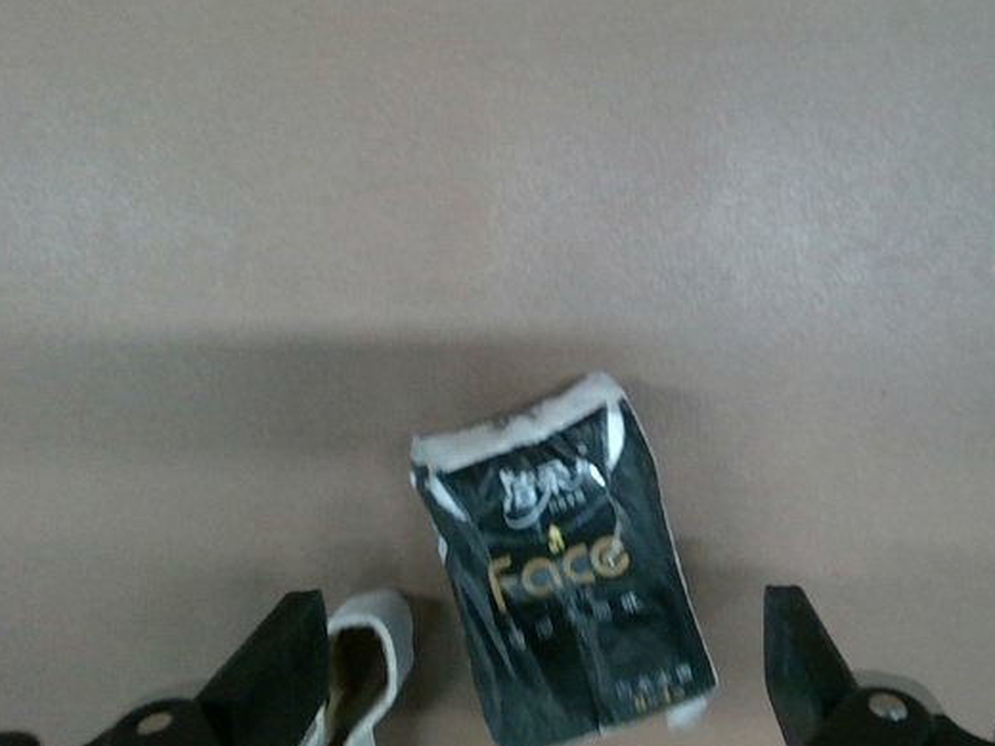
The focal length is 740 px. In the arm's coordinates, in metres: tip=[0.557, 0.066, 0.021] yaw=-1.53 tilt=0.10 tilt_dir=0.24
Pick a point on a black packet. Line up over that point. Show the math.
Black packet: at (542, 494)
Spot straight below the gripper: (547, 603)
Error right in the image: about 0.001 m
Error up in the image: about 0.028 m
Image right, in the arm's axes = (cos(yaw), sin(yaw)) = (cos(-1.53), sin(-1.53)) = (0.041, -0.999)
Image up, in the arm's axes = (-sin(yaw), cos(yaw)) = (0.999, 0.041)
Move = error right * image right + error up * image up = 0.001 * (0.041, -0.999) + 0.028 * (0.999, 0.041) = (0.028, 0.000) m
New position = tip + move = (0.557, 0.066) + (0.028, 0.000) = (0.585, 0.066) m
Length of the move = sqrt(0.028^2 + 0.000^2) = 0.028 m
Lined up already (within 0.02 m)? 0.028 >= 0.02, so no
